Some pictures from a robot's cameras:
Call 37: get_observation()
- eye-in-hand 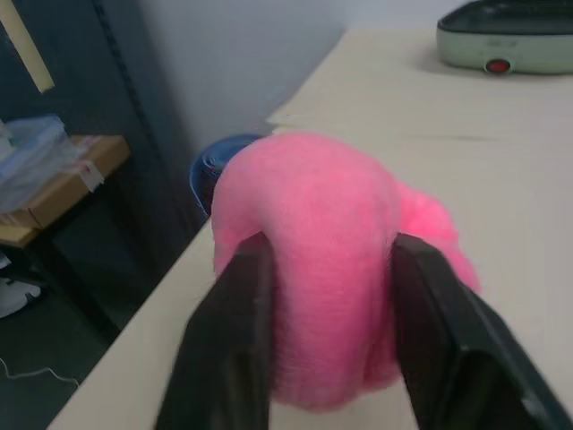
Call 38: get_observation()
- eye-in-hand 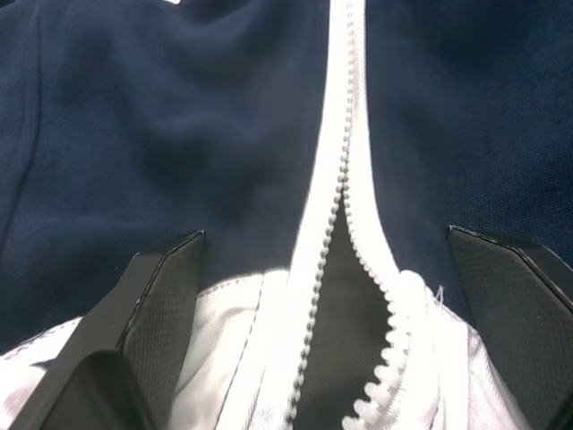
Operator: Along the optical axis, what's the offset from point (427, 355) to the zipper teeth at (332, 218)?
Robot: 2.4 cm
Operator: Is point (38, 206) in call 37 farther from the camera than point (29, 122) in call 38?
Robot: yes
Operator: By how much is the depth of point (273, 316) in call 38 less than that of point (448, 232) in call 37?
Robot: 3.2 cm
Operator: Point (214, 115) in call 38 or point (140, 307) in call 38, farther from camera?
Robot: point (214, 115) in call 38
